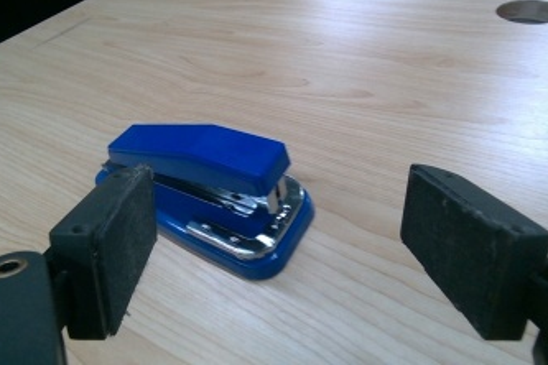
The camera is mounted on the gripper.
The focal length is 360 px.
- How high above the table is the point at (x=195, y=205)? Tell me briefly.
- It's 1.7 cm up.
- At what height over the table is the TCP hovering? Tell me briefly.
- The drop is 7.4 cm.
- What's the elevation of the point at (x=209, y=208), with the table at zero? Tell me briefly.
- Its height is 1.9 cm.
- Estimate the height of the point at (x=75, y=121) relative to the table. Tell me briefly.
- It's 0.0 cm up.
